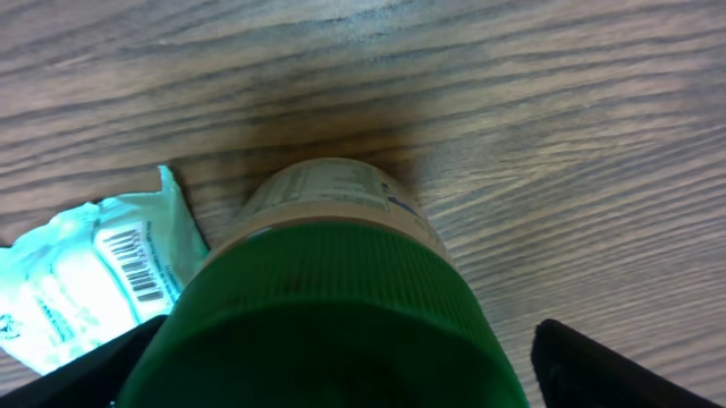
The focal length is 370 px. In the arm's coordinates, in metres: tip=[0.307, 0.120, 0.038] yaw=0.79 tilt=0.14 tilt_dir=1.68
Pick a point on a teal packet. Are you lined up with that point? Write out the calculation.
Teal packet: at (96, 272)
Going straight down, the gripper lands at: (349, 258)
Gap right in the image ≈ -0.079 m
Gap up in the image ≈ 0.006 m, after correcting for the viewing angle (in raw pixels, the point is below the landing spot)
Image right, in the arm's axes = (cos(yaw), sin(yaw)) = (cos(0.79), sin(0.79)) = (0.704, 0.710)
Image up, in the arm's axes = (-sin(yaw), cos(yaw)) = (-0.710, 0.704)
Move = gap right × image right + gap up × image up = -0.079 × (0.704, 0.710) + 0.006 × (-0.710, 0.704) = (-0.060, -0.052) m
Target = tip + move = (0.307, 0.120) + (-0.060, -0.052) = (0.247, 0.068) m
Length of the move = √((-0.060)² + (-0.052)²) = 0.079 m
Lined up (within 0.02 m)? 0.079 ≥ 0.02, so no
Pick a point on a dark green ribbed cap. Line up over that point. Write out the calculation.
Dark green ribbed cap: at (326, 319)
Going straight down, the gripper lands at: (349, 258)
Gap right in the image ≈ -0.007 m
Gap up in the image ≈ 0.030 m, after correcting for the viewing angle (in raw pixels, the point is below the landing spot)
Image right, in the arm's axes = (cos(yaw), sin(yaw)) = (cos(0.79), sin(0.79)) = (0.704, 0.710)
Image up, in the arm's axes = (-sin(yaw), cos(yaw)) = (-0.710, 0.704)
Move = gap right × image right + gap up × image up = -0.007 × (0.704, 0.710) + 0.030 × (-0.710, 0.704) = (-0.026, 0.016) m
Target = tip + move = (0.307, 0.120) + (-0.026, 0.016) = (0.281, 0.136) m
Length of the move = √((-0.026)² + 0.016²) = 0.031 m
Lined up before moving (within 0.02 m)? 0.031 ≥ 0.02, so no
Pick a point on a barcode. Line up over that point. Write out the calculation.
Barcode: at (125, 244)
Going straight down, the gripper lands at: (349, 258)
Gap right in the image ≈ -0.069 m
Gap up in the image ≈ 0.015 m
Image right, in the arm's axes = (cos(yaw), sin(yaw)) = (cos(0.79), sin(0.79)) = (0.704, 0.710)
Image up, in the arm's axes = (-sin(yaw), cos(yaw)) = (-0.710, 0.704)
Move = gap right × image right + gap up × image up = -0.069 × (0.704, 0.710) + 0.015 × (-0.710, 0.704) = (-0.059, -0.038) m
Target = tip + move = (0.307, 0.120) + (-0.059, -0.038) = (0.248, 0.082) m
Length of the move = √((-0.059)² + (-0.038)²) = 0.070 m
Lined up before moving (within 0.02 m)? 0.070 ≥ 0.02, so no
